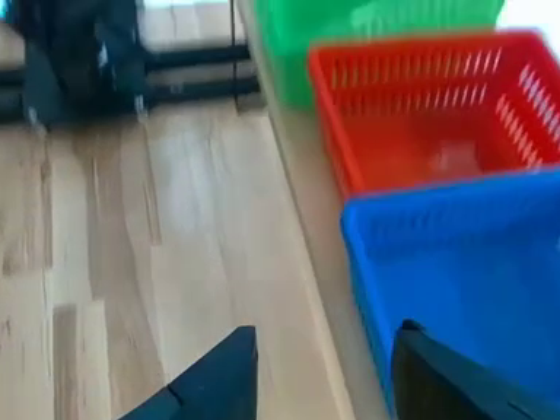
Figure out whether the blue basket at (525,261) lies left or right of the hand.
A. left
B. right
B

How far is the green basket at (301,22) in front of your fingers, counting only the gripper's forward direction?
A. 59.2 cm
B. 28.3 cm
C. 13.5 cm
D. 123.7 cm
B

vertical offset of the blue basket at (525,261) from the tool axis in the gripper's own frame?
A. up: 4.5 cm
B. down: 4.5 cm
B

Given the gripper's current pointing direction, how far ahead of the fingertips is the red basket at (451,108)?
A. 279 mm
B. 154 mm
A

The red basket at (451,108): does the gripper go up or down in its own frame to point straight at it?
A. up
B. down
A

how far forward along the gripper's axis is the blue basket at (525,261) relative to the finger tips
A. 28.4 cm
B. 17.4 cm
B

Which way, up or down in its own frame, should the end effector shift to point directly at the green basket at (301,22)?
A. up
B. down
A

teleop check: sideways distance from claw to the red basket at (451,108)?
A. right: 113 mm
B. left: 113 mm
A

